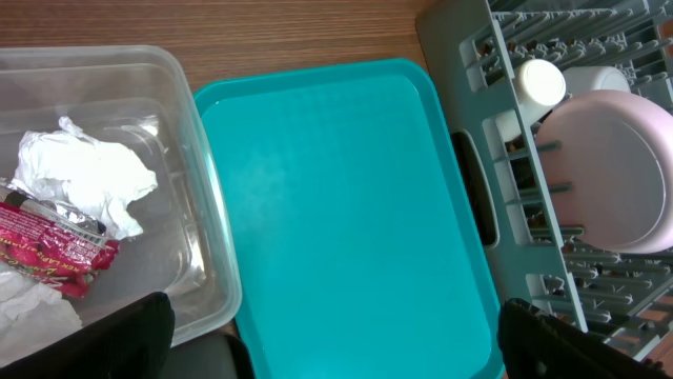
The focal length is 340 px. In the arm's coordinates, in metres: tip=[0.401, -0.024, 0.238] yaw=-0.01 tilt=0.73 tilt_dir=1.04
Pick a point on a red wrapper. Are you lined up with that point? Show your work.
Red wrapper: at (49, 251)
Going straight down, the gripper lands at: (246, 273)
Error right in the image ~ -0.122 m
Error up in the image ~ 0.012 m
Image right, in the arm's axes = (cos(yaw), sin(yaw)) = (cos(-0.01), sin(-0.01)) = (1.000, -0.010)
Image up, in the arm's axes = (-sin(yaw), cos(yaw)) = (0.010, 1.000)
Move = error right * image right + error up * image up = -0.122 * (1.000, -0.010) + 0.012 * (0.010, 1.000) = (-0.122, 0.013) m
New position = tip + move = (0.401, -0.024) + (-0.122, 0.013) = (0.279, -0.011) m
Distance to move = sqrt((-0.122)**2 + 0.013**2) = 0.123 m
Lined up (within 0.02 m)? 0.123 >= 0.02, so no
